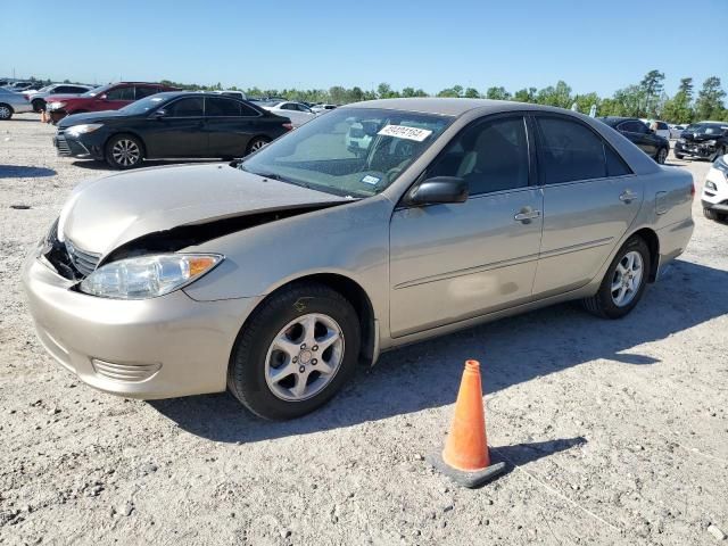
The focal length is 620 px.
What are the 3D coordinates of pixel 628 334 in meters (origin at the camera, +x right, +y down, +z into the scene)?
(2.04, 0.48, 4.75)

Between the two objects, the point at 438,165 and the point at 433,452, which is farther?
the point at 438,165

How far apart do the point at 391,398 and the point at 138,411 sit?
1.36m

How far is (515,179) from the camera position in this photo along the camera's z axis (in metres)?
3.97

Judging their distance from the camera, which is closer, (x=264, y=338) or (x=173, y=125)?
(x=264, y=338)

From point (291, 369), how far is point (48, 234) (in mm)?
1680

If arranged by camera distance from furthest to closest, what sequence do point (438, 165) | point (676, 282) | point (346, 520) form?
point (676, 282) > point (438, 165) > point (346, 520)

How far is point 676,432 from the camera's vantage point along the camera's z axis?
335 cm

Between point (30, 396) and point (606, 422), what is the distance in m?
3.11

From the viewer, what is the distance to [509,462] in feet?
9.71

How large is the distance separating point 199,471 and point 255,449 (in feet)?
0.94

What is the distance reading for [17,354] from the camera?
12.0 feet

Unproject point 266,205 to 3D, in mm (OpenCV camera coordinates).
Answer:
(-491, -341, 3104)

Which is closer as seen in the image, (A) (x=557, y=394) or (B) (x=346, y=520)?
(B) (x=346, y=520)

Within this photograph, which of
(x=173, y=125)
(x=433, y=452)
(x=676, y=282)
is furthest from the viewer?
(x=173, y=125)

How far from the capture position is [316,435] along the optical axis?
3.08 m

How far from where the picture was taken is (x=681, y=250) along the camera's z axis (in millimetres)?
5492

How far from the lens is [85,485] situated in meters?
2.59

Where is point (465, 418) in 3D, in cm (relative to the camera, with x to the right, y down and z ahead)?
(47, 66, 281)

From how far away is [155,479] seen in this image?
8.74ft

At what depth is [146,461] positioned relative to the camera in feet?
9.13

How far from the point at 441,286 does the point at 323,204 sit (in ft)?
2.82

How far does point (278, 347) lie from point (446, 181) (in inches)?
49.6
